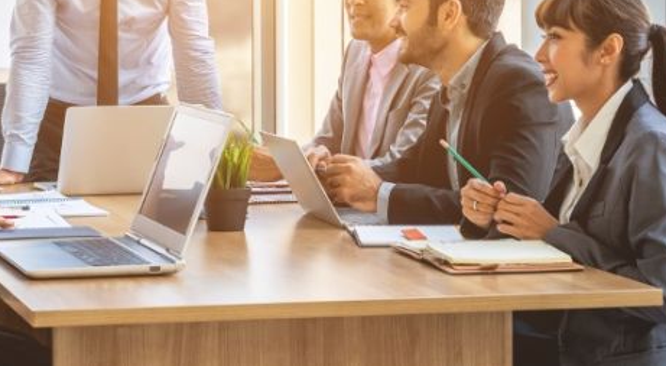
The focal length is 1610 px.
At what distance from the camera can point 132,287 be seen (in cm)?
277

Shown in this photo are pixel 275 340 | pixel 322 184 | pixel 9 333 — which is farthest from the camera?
pixel 322 184

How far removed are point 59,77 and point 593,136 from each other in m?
3.15

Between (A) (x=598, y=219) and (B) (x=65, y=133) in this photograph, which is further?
(B) (x=65, y=133)

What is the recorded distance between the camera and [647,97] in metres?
3.15

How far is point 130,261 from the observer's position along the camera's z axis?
3002 millimetres

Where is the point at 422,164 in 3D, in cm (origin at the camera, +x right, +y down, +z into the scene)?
(24, -5, 428)

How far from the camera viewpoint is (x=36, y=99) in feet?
18.2

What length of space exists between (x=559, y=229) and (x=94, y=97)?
10.7ft

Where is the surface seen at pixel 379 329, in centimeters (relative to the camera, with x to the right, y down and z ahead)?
(8, 26, 285)

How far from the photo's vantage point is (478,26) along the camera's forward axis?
4067 mm

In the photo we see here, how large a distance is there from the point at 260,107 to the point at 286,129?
0.72ft

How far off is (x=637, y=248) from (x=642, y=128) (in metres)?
0.23

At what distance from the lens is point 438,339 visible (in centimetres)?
287

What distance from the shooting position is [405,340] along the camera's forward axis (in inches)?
113

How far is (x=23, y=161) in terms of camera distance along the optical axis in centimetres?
511

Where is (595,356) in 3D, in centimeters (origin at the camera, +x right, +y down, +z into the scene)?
(47, 31, 292)

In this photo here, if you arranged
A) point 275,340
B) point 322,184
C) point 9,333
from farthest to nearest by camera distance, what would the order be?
point 322,184 → point 9,333 → point 275,340

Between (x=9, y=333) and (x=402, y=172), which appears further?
(x=402, y=172)

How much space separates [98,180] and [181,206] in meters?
1.31

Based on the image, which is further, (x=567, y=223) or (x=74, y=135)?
(x=74, y=135)

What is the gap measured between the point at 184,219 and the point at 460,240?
56 cm

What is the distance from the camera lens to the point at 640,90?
3.15 metres
